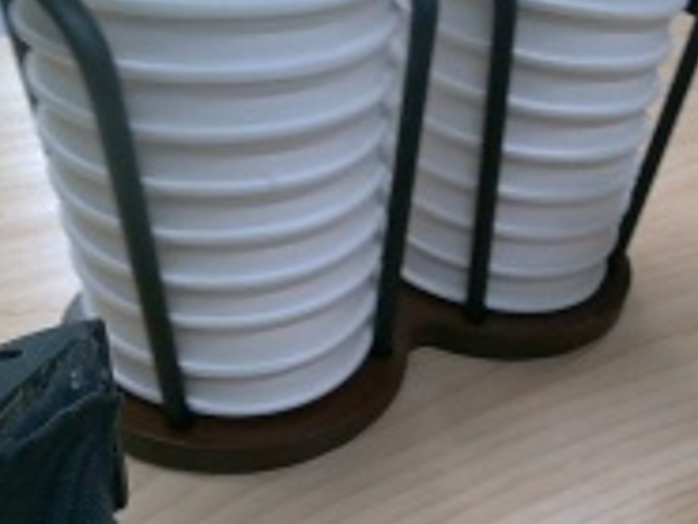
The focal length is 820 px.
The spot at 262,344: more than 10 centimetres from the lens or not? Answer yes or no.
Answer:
yes
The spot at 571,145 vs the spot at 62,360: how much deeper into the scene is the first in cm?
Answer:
15.3 centimetres
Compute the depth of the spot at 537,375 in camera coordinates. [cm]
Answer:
26.7 centimetres
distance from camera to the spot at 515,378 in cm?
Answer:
26.5 centimetres
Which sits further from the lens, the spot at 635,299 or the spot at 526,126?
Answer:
the spot at 635,299
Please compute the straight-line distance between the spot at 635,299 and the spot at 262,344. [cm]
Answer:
16.0 centimetres
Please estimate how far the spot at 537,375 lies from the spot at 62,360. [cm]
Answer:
20.4 centimetres
